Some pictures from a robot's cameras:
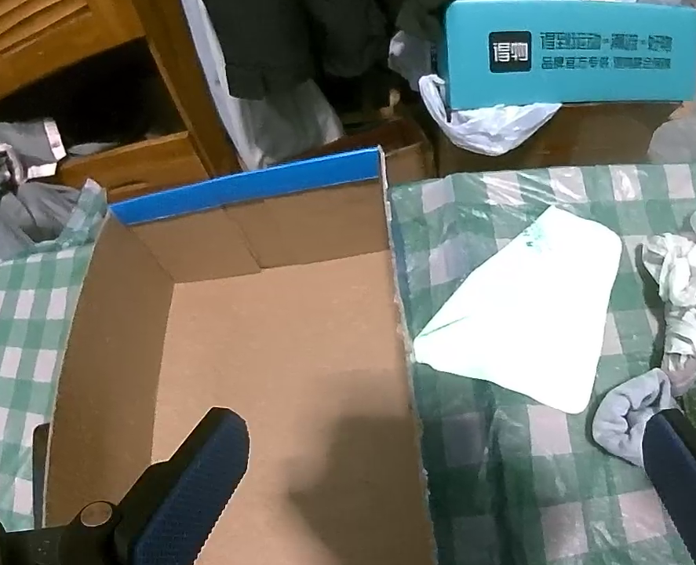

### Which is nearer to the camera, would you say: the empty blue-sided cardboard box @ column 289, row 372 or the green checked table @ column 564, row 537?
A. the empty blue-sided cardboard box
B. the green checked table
B

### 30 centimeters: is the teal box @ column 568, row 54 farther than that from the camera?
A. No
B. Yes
B

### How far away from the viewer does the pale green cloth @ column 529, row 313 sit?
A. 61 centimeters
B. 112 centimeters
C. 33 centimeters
C

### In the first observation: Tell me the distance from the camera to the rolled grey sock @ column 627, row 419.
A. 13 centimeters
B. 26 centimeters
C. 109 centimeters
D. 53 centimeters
B

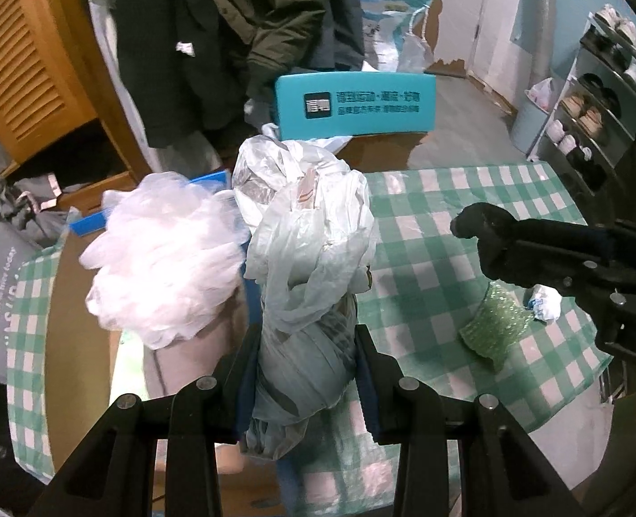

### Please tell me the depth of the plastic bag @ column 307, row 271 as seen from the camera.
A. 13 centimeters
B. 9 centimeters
B

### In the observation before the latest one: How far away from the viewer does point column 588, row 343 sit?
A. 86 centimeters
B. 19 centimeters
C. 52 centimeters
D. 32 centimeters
D

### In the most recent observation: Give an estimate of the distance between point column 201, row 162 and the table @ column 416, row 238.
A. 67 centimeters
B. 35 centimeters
A

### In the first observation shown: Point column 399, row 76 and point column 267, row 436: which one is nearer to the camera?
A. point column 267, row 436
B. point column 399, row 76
A

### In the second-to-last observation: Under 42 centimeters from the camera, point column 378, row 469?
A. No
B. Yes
B

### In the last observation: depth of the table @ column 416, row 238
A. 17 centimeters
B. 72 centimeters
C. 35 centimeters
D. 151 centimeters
C

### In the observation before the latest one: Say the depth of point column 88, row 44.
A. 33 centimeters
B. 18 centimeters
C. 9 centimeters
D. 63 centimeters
D

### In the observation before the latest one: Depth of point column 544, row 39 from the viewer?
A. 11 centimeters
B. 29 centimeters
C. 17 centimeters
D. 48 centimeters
D

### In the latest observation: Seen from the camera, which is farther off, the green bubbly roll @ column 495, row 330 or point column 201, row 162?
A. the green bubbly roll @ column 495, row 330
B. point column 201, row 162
B

